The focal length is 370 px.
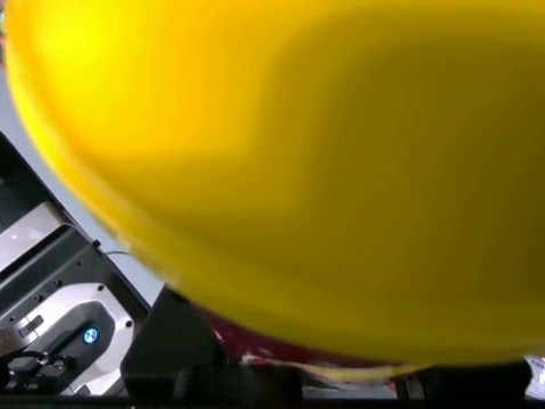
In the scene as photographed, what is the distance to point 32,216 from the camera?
0.548m

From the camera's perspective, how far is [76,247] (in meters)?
0.577

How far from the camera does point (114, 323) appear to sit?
0.594 metres

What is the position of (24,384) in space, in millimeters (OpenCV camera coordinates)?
(-353, 257, 532)

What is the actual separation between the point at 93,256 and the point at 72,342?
0.441 ft

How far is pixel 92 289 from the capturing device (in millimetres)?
588

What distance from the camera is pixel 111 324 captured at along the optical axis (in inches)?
23.34

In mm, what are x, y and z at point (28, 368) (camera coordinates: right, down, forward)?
(-354, 239, 543)

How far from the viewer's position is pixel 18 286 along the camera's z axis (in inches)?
21.38

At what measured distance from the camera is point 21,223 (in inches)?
21.37

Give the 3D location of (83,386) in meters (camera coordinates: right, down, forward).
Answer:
(-0.284, 0.274, 0.561)

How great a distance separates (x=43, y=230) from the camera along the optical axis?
21.38 inches

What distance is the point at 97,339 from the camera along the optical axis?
586 millimetres
